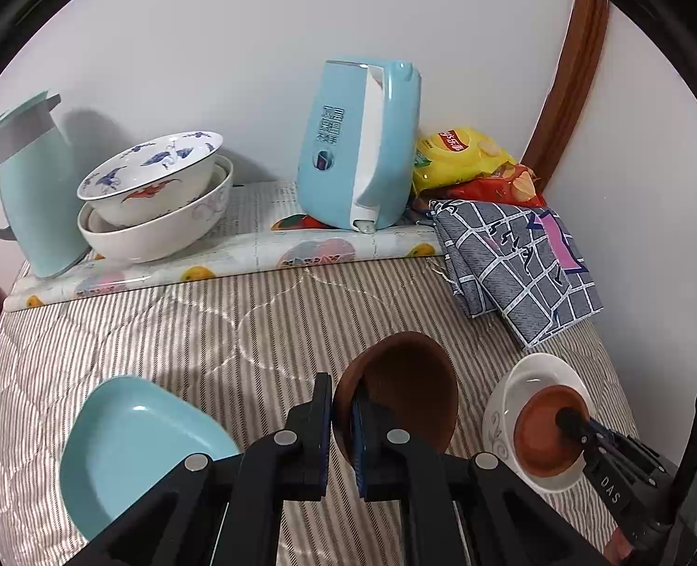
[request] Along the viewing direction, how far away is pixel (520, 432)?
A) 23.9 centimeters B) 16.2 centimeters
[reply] B
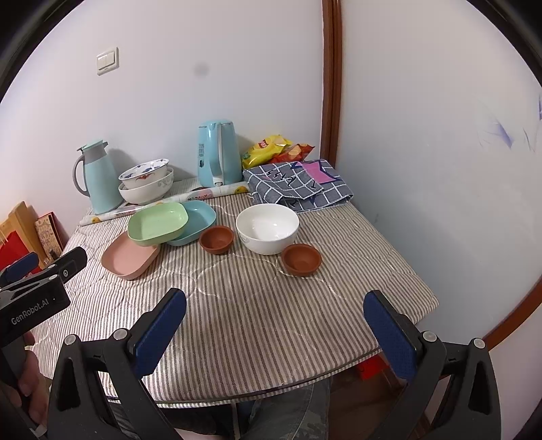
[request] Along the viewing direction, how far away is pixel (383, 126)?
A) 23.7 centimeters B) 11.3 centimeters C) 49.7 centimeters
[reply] C
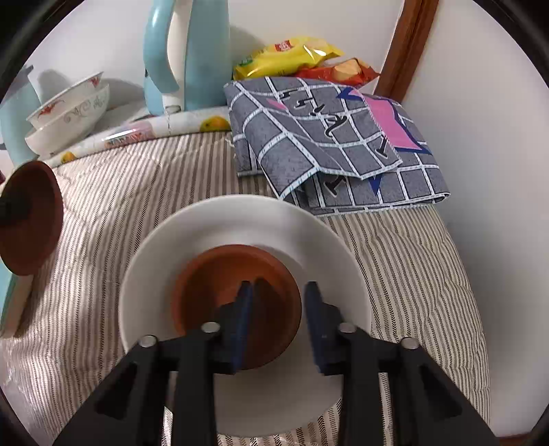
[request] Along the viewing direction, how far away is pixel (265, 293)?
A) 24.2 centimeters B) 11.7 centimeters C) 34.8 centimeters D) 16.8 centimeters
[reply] B
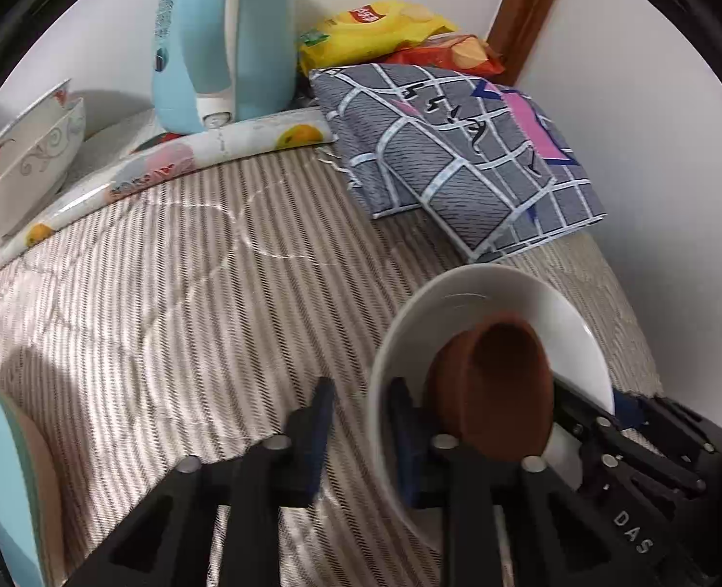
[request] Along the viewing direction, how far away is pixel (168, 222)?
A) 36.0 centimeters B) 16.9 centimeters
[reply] B
